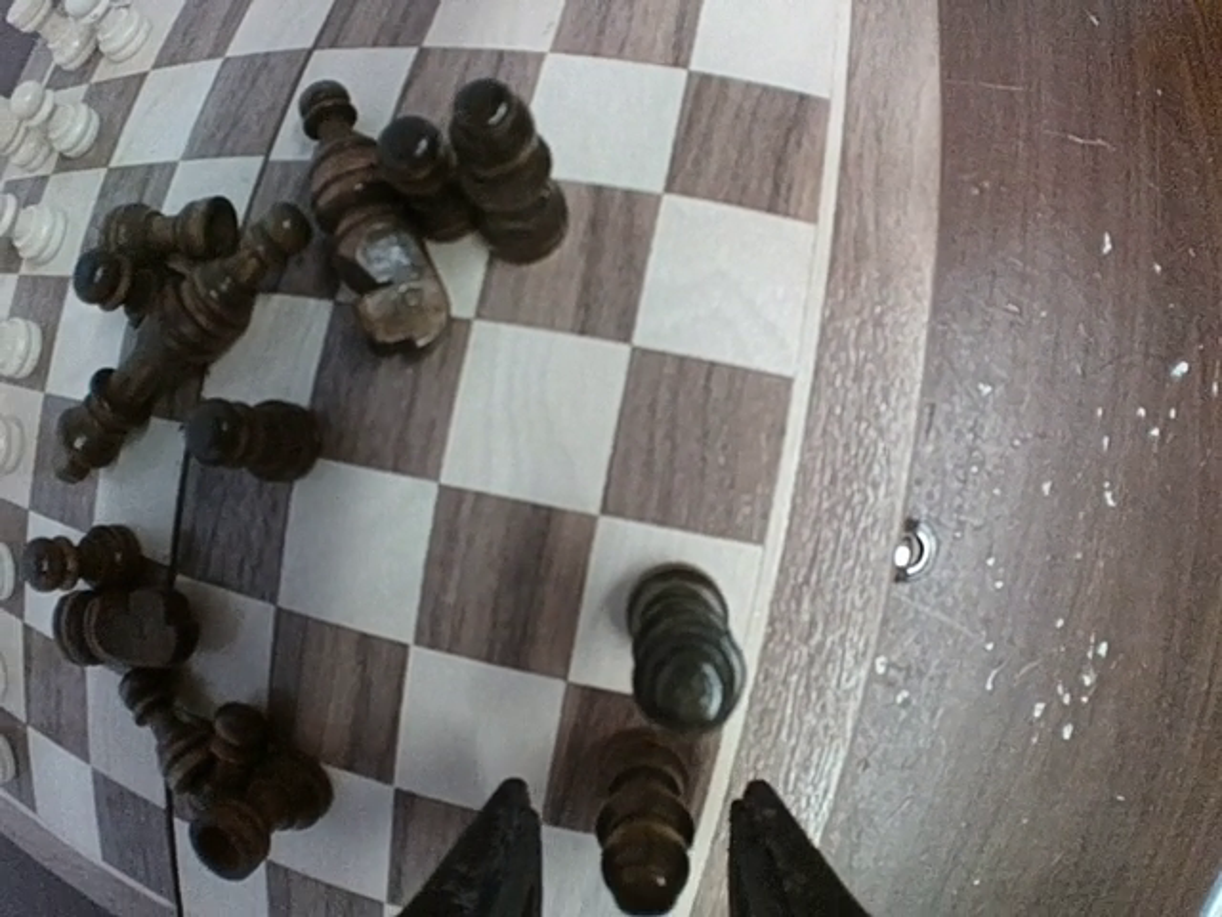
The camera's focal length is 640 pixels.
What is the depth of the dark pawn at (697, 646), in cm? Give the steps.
Physical size ≈ 1.1 cm
Opposite edges: (634, 653), (735, 643)
Size in the image = √((735 − 634)² + (653 − 643)²) = 101 px
Distance = focal length × physical size / size in the image = 640 × 1.1 / 101 = 7.0 cm
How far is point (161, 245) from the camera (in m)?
0.10
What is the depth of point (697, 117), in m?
0.11
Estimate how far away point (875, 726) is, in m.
0.13
